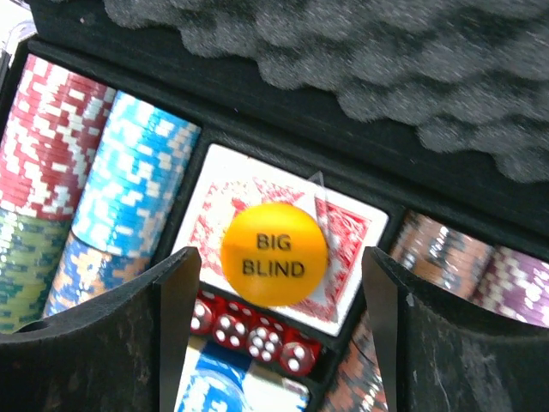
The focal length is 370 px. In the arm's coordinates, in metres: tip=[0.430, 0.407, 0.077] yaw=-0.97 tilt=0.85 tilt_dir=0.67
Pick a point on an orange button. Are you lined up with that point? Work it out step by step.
Orange button: pixel (274, 253)
Spot straight below the gripper: (287, 249)
Offset right in the picture ≈ -0.006 m
Offset up in the picture ≈ -0.002 m
Picture right, in the arm's axes = (cos(yaw), sin(yaw)) = (cos(-0.97), sin(-0.97)) = (0.565, -0.825)
Picture up, in the arm's axes = (-sin(yaw), cos(yaw)) = (0.825, 0.565)
Move = offset right × picture right + offset up × picture up = -0.006 × (0.565, -0.825) + (-0.002) × (0.825, 0.565) = (-0.005, 0.004) m
Target = tip + move = (0.430, 0.407) + (-0.005, 0.004) = (0.425, 0.411) m
Distance to move = √((-0.005)² + 0.004²) = 0.006 m
Lined up (within 0.02 m)? 0.006 < 0.02, so yes
